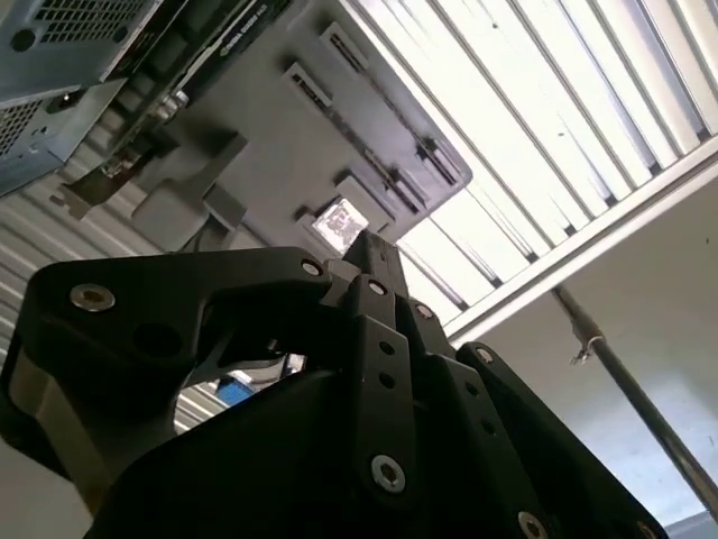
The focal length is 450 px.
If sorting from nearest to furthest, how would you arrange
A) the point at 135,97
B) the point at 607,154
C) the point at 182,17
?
the point at 182,17
the point at 135,97
the point at 607,154

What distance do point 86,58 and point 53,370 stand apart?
23.2cm

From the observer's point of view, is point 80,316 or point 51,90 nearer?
point 80,316

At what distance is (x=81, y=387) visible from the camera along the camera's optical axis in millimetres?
66

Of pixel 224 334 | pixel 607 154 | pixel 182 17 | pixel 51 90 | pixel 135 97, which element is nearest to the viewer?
pixel 224 334

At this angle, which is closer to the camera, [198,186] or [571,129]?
[198,186]

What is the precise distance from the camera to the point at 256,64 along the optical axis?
0.312 metres

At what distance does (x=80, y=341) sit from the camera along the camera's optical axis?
0.064 meters

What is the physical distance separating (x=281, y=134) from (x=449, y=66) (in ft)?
0.440

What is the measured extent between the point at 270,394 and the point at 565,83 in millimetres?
344

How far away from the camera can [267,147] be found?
34.4cm

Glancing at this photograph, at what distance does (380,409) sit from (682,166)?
0.405 m

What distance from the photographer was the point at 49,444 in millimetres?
72

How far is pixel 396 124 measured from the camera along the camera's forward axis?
334mm

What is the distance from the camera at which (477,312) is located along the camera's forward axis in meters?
0.434

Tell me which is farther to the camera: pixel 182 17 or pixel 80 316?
pixel 182 17

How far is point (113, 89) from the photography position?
31.9 centimetres

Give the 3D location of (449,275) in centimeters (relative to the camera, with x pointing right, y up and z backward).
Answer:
(8.5, -0.6, -41.4)

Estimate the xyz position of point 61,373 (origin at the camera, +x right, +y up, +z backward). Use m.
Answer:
(-0.045, -0.016, -0.066)

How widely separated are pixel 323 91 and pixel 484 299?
0.239m

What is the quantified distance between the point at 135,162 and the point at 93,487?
0.930 ft

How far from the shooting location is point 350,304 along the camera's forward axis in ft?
0.358

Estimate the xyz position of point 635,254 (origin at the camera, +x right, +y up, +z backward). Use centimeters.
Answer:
(35.6, 1.9, -56.5)
